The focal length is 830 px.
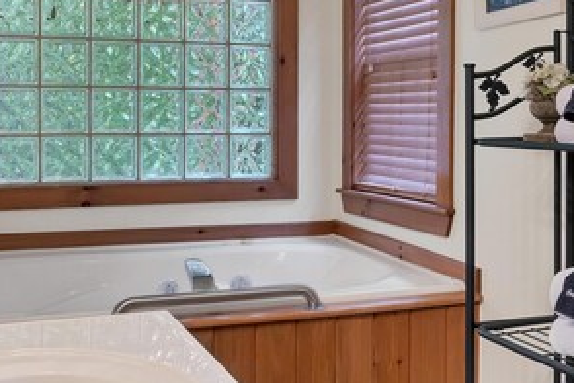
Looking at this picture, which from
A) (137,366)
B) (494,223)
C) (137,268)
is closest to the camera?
(137,366)

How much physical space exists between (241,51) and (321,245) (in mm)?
981

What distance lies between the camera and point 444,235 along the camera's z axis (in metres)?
3.05

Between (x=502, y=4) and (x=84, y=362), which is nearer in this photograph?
(x=84, y=362)

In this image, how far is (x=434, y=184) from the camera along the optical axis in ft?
10.3

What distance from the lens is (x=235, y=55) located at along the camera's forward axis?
389 cm

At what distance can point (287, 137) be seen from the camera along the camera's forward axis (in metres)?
3.96

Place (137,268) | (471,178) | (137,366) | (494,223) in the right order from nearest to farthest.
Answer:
(137,366) < (471,178) < (494,223) < (137,268)

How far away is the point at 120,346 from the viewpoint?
150cm

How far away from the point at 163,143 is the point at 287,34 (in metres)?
0.78

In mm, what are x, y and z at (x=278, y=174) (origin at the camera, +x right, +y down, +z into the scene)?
(-40, -82, 3972)

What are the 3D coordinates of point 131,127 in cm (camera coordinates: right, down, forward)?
(-70, -29, 376)

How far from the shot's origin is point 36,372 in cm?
138

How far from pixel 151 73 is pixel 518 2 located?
181 centimetres

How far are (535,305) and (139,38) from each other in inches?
83.7

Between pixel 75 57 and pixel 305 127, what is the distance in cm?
111

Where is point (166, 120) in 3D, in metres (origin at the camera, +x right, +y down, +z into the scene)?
(-0.55, -0.33, 3.81)

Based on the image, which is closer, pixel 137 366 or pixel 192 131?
pixel 137 366

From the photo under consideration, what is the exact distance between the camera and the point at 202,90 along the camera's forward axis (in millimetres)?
3838

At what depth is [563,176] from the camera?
2.38 meters

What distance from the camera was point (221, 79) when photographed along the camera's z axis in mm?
3868

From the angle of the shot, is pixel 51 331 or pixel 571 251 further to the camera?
pixel 571 251

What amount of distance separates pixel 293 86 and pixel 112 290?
1.25 metres
